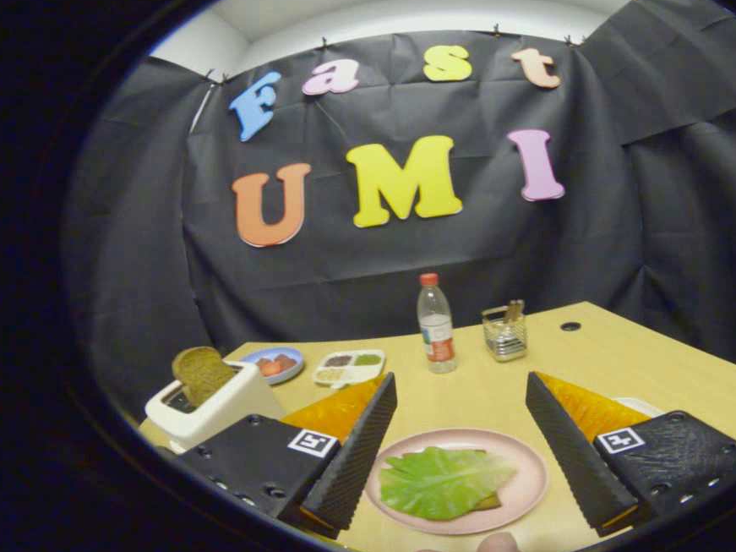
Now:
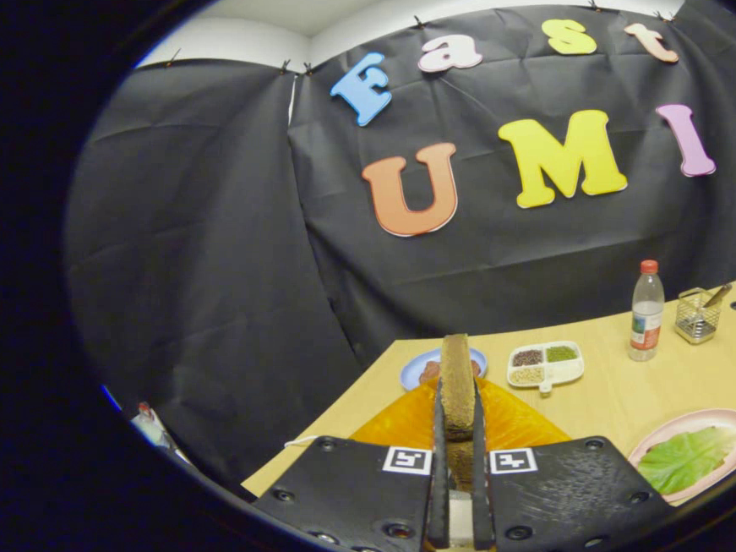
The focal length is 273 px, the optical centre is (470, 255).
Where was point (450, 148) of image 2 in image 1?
[306, 168]
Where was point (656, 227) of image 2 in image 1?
[489, 250]
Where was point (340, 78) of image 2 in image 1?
[241, 93]
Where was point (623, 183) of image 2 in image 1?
[457, 207]
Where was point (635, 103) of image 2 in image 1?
[489, 129]
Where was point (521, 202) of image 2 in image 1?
[358, 221]
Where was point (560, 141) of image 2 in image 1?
[401, 165]
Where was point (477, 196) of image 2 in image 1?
[321, 213]
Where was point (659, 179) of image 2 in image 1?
[497, 203]
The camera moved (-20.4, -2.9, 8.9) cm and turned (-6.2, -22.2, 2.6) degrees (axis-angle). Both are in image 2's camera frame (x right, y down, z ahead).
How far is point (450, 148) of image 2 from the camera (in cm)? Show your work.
Same point in image 1: (306, 168)
Lens distortion: too large to triangulate
Estimated depth: about 82.1 cm
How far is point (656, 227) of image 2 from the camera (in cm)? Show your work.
Same point in image 1: (489, 250)
Lens distortion: too large to triangulate
Estimated depth: about 74.2 cm
